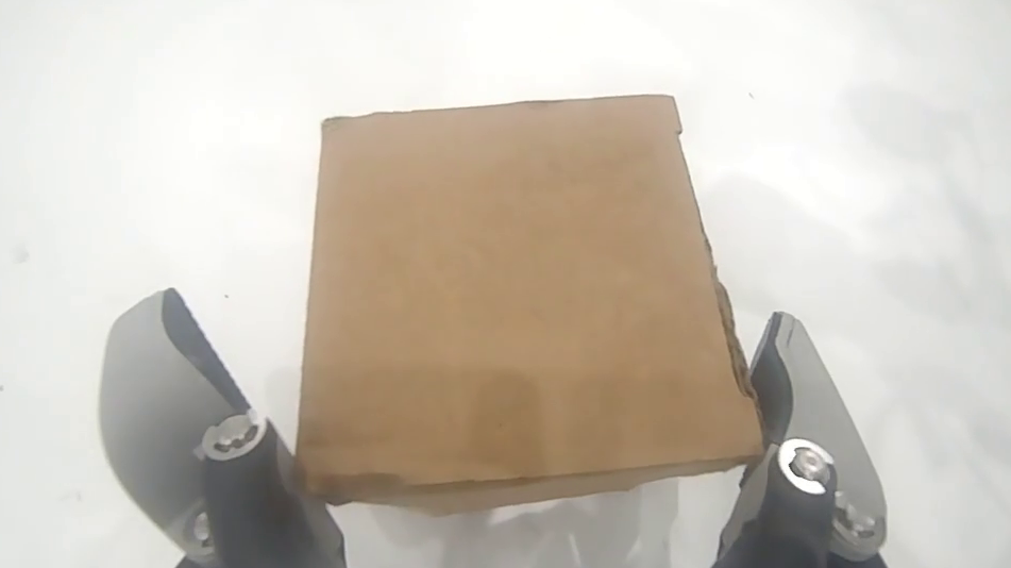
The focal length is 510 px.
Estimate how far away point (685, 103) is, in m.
0.23
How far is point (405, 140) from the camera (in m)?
0.11
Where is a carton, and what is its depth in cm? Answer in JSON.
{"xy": [515, 287], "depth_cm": 9.6}
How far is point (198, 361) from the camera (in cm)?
8.4
